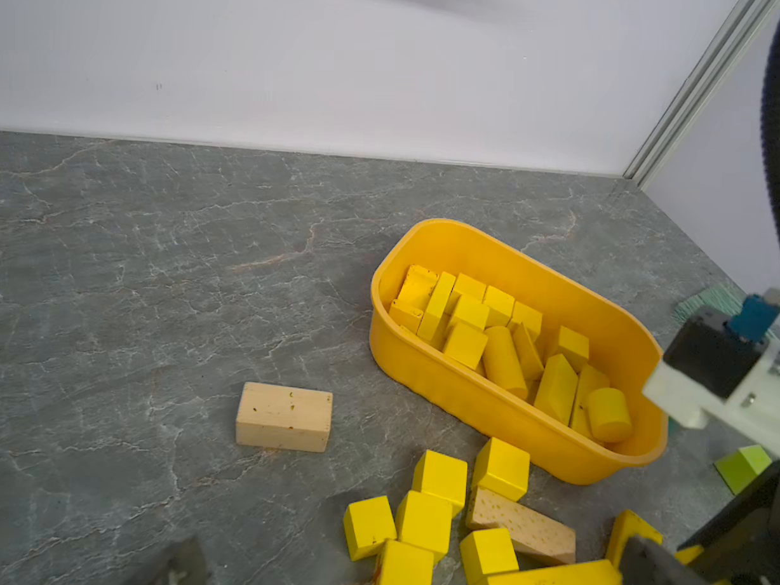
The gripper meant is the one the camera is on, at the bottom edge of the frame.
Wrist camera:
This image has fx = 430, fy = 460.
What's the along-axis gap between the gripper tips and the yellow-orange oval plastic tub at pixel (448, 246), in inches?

13.6 inches

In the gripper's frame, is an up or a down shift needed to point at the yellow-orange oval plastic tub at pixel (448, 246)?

down

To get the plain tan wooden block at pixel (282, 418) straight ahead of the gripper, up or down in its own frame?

down

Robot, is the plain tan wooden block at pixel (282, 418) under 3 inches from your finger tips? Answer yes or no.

no

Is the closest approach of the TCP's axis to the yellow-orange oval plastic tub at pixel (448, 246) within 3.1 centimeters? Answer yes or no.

no

